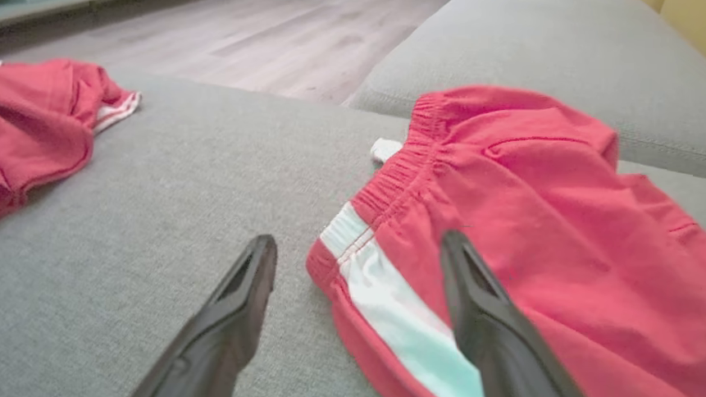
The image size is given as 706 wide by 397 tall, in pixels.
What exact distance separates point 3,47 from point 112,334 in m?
2.29

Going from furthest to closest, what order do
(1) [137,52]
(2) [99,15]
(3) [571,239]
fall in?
(2) [99,15], (1) [137,52], (3) [571,239]

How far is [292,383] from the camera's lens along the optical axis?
0.511ft

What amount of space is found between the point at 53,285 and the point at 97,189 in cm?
8.2

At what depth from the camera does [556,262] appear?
0.18 m

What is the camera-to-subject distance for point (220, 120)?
1.166ft

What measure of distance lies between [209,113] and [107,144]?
0.09m

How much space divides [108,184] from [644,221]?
303mm

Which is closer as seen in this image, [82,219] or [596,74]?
[82,219]

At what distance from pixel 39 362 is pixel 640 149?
560 millimetres

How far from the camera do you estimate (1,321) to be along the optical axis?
18.0 centimetres

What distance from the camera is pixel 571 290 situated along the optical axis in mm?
173

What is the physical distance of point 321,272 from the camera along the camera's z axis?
17.6 centimetres

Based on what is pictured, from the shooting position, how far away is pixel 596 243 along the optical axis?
0.18 meters

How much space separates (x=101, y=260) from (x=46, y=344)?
0.164ft

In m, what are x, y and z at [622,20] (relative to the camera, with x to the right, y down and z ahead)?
(0.549, -0.362, 0.825)

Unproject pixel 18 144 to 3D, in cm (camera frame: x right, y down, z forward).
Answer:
(-21.1, -3.4, 25.2)

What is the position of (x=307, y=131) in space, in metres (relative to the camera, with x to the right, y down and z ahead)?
(-0.038, -0.056, 0.342)

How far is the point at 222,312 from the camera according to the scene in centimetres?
8.0

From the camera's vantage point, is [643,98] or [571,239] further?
[643,98]

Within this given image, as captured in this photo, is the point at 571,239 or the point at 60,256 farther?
the point at 60,256

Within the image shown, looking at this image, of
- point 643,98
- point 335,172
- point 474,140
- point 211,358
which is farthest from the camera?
point 643,98

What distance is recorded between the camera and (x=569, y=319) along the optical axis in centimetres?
16.3
